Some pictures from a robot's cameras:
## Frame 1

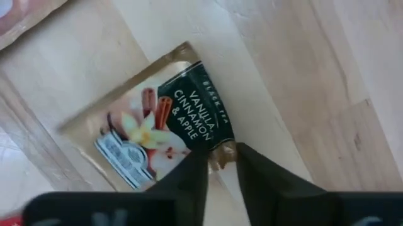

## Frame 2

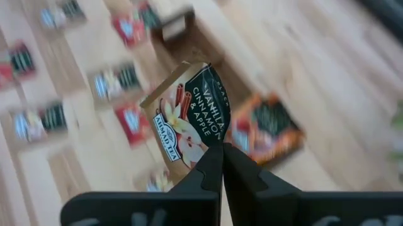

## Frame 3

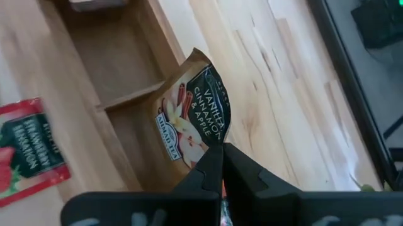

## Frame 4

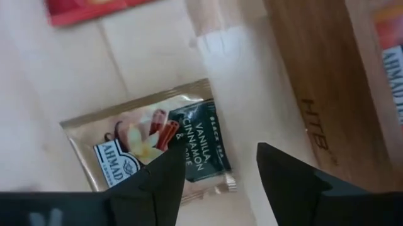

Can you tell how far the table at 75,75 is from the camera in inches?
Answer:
4.0
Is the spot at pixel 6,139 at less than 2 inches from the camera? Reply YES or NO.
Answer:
NO
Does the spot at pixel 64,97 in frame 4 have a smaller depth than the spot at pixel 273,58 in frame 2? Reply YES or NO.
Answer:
YES
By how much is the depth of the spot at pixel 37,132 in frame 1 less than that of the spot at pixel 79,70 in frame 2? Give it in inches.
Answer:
8.9
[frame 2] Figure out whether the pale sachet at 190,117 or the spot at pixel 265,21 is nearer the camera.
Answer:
pale sachet at 190,117
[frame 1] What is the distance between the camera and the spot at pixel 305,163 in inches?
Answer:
4.3
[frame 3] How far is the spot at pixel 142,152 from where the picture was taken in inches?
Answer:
6.9
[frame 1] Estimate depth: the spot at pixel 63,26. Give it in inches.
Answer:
3.6
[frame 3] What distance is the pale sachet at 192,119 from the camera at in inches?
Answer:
4.7
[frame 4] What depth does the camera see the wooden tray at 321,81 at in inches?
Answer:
3.7
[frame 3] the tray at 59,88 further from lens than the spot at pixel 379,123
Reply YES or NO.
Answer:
NO
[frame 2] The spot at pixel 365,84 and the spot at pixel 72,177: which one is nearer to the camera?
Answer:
spot at pixel 72,177
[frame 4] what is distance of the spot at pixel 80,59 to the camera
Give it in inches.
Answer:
4.0
